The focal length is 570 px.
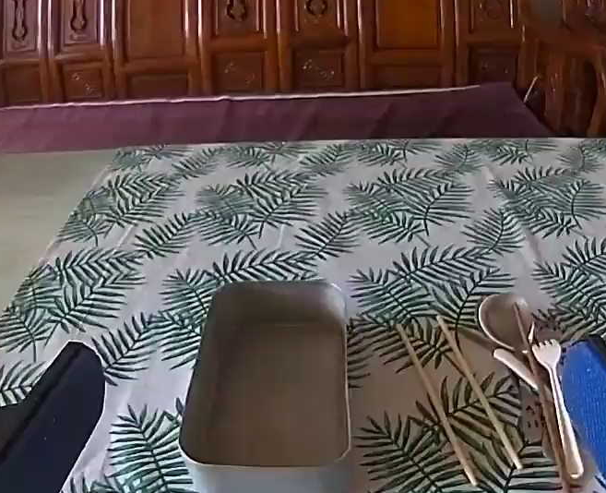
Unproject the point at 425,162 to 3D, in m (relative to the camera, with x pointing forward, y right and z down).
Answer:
(0.851, 0.189, -0.127)

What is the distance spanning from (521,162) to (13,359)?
76.0cm

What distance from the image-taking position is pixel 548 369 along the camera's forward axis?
46.3 cm

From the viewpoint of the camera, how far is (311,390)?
1.603ft

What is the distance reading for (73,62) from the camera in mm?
1549

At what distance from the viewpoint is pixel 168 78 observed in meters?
1.546

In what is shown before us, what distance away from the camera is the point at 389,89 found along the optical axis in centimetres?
150.8

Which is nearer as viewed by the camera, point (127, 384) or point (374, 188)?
point (127, 384)

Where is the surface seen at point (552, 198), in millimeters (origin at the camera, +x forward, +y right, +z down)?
(747, 353, -63)

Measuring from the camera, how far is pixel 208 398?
47.6 cm

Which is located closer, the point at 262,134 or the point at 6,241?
the point at 6,241

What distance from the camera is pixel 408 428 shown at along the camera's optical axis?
448 mm

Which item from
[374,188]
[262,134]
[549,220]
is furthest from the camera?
[262,134]

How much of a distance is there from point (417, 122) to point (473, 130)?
135 mm

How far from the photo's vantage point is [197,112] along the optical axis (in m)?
1.412

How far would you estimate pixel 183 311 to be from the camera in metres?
0.590

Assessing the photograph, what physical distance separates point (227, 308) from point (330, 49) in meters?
1.129

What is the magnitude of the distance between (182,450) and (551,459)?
28.3 centimetres

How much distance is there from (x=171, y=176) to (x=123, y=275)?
0.254 metres

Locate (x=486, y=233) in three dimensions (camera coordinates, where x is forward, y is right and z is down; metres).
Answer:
(0.683, 0.229, -0.014)

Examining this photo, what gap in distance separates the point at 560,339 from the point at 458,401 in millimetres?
133

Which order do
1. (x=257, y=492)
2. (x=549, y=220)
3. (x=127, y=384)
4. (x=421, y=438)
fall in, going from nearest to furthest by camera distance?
(x=257, y=492) → (x=421, y=438) → (x=127, y=384) → (x=549, y=220)

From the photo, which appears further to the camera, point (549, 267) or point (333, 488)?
point (549, 267)
